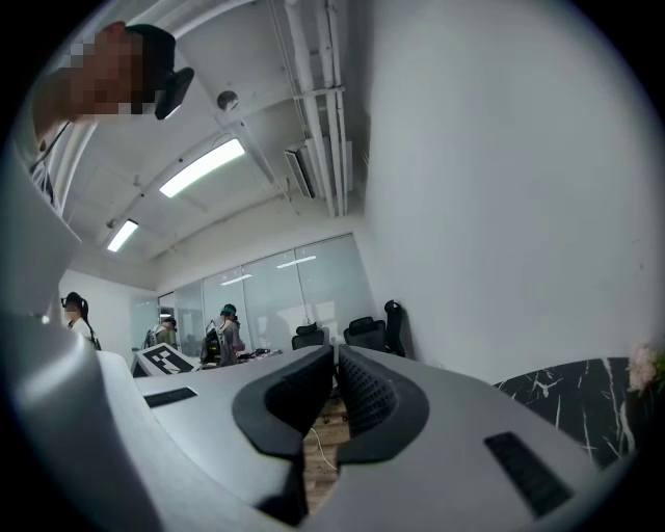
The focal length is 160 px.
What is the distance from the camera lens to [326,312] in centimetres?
260.9

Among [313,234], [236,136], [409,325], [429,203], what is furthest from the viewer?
[313,234]

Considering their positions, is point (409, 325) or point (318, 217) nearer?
point (409, 325)

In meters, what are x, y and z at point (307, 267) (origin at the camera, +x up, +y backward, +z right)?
(0.005, -2.862, -0.516)

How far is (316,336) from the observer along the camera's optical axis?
2257mm

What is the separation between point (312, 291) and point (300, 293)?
211 millimetres

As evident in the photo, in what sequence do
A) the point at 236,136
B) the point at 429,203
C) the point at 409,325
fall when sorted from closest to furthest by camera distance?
the point at 429,203, the point at 236,136, the point at 409,325

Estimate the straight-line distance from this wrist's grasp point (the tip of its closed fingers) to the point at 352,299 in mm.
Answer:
2579

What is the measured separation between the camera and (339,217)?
306.4 centimetres

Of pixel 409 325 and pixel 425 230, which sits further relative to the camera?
pixel 409 325

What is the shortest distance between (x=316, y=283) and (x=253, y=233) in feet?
5.987

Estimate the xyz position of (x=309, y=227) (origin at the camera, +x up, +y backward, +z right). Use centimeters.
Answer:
(81.8, -307.1, -52.0)

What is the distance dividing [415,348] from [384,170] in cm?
215.6

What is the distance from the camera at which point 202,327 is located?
2.786 meters

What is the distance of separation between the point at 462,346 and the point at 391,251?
1367 millimetres

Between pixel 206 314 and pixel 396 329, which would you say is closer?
pixel 396 329

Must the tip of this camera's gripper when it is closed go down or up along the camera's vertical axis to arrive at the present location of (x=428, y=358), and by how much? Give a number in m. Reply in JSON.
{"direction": "down", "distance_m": 0.939}

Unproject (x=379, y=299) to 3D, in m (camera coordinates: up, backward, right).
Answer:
(-0.533, -2.542, 0.744)

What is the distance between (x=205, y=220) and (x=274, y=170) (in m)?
2.067

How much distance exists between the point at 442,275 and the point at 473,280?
312mm

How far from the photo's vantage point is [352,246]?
2878 mm

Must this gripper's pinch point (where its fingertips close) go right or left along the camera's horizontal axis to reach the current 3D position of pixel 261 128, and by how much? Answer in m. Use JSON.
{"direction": "left", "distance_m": 1.009}

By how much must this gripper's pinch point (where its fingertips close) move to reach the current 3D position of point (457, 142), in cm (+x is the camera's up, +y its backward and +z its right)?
(63.6, -39.7, 57.8)

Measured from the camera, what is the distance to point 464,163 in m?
0.521

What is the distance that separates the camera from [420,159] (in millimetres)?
839

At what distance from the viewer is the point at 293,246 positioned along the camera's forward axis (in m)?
2.989

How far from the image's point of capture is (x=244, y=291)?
9.388ft
